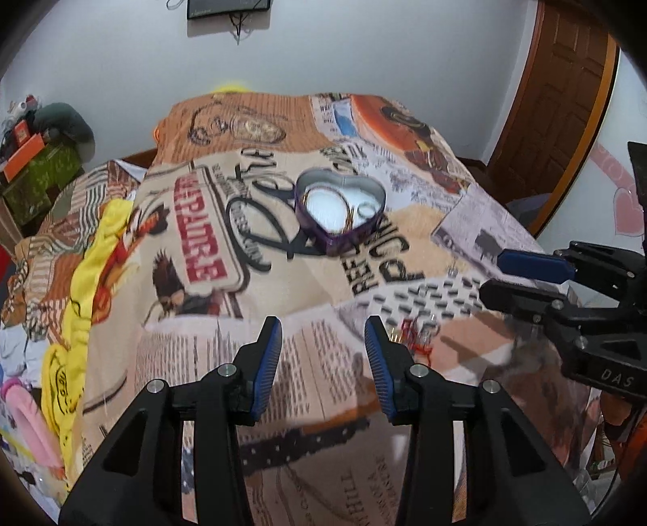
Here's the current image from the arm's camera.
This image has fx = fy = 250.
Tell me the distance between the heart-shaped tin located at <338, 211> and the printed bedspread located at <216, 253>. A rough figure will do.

Around 5 inches, point to point.

